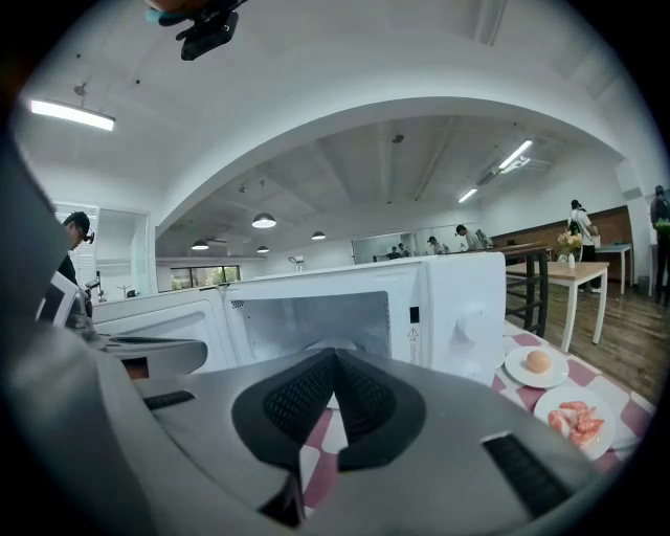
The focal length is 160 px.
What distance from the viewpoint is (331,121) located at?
3.154 ft

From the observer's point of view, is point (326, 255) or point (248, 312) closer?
point (248, 312)

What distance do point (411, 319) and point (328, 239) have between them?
4393mm

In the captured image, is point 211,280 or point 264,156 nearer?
point 264,156

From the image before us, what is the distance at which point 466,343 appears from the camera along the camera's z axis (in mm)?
136

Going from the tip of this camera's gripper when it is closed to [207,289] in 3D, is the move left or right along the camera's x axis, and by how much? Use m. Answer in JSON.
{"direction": "left", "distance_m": 0.214}

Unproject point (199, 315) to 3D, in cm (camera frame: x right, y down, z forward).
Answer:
(-22.2, 8.0, 20.7)

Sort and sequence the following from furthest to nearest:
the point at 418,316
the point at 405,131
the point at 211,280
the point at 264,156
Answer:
the point at 211,280 → the point at 405,131 → the point at 264,156 → the point at 418,316

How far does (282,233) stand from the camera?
484.9 centimetres

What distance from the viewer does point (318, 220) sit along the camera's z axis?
14.790ft

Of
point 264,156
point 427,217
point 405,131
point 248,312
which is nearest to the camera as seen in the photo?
point 248,312

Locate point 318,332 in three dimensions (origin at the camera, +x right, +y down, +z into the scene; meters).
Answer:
(-0.051, 0.207, 0.476)

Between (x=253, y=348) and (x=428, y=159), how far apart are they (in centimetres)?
365.2

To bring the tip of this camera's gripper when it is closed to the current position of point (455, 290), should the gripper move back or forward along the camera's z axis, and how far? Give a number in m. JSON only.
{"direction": "forward", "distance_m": 0.034}

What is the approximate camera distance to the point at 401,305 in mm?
184

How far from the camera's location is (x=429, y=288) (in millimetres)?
155

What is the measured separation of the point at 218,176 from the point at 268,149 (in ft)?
2.296

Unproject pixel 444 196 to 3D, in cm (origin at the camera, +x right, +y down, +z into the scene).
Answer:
(305.4, -197.1, 368.1)

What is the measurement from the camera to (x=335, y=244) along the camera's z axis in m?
4.434

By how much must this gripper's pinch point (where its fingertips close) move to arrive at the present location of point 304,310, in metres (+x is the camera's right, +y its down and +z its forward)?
(-0.091, 0.086, 0.383)

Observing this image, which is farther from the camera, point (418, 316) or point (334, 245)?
point (334, 245)

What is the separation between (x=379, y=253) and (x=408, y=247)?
0.800 m

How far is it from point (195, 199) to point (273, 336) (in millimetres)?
2348

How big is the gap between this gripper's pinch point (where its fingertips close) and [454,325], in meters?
0.140

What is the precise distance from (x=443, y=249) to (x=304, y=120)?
12.845ft

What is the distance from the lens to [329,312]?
0.469 metres

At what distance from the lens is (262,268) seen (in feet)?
16.580
